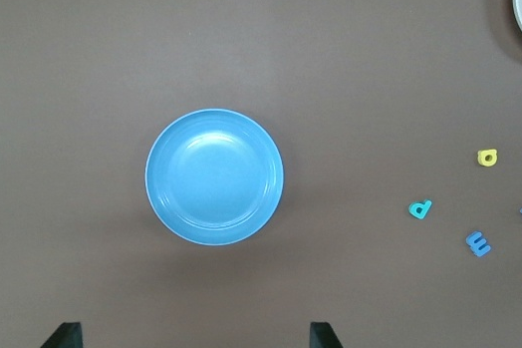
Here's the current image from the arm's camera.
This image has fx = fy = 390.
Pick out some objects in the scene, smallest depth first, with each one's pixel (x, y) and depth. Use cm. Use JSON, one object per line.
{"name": "blue plate", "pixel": [214, 176], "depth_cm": 56.9}
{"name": "yellow letter", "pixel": [486, 158], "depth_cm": 57.6}

